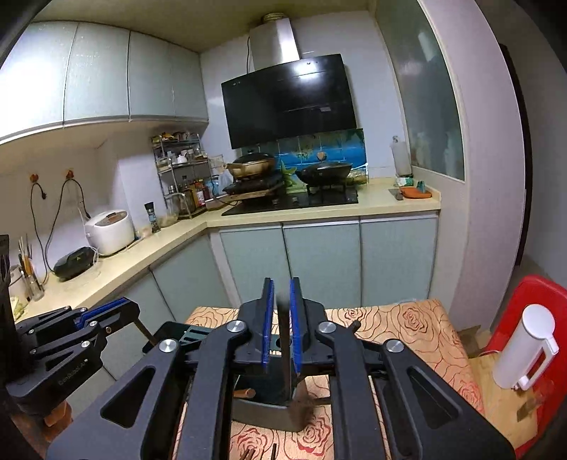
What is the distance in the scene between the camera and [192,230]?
104.8 cm

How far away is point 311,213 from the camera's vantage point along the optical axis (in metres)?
0.978

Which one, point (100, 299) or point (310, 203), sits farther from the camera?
point (310, 203)

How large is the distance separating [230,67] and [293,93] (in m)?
0.616

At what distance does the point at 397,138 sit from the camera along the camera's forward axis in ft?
3.810

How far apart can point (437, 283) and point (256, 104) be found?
1.474 metres

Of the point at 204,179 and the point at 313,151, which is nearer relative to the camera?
the point at 313,151

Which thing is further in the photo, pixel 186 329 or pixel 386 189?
pixel 386 189

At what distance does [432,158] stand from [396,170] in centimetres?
39.8

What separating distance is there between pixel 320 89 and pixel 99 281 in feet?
4.922

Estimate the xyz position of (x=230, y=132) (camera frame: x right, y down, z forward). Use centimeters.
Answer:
(-35.0, -68.7, 137.0)

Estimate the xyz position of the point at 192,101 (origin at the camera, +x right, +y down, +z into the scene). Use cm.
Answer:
(-65.7, -96.1, 129.9)

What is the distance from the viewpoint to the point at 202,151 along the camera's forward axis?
4.852ft

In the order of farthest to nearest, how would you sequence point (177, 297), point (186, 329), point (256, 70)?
point (256, 70) > point (177, 297) > point (186, 329)

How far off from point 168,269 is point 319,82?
1329 mm

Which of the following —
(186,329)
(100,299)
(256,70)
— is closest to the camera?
(186,329)

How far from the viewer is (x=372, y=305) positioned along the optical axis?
1.060 meters

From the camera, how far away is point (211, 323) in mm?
509

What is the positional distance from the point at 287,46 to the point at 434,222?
4.590 ft

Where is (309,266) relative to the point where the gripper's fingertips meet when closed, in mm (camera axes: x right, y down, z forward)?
(136, 133, 949)

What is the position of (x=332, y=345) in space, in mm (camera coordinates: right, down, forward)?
(18, 39, 67)

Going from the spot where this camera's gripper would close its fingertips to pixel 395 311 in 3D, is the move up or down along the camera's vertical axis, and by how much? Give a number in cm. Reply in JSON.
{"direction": "down", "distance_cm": 14.4}

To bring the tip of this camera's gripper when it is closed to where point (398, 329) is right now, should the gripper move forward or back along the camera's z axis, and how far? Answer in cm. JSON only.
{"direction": "forward", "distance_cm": 24.7}

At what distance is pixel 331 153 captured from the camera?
4.464ft

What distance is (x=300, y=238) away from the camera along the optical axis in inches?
40.72

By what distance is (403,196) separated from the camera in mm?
929

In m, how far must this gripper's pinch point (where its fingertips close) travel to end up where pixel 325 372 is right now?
0.070
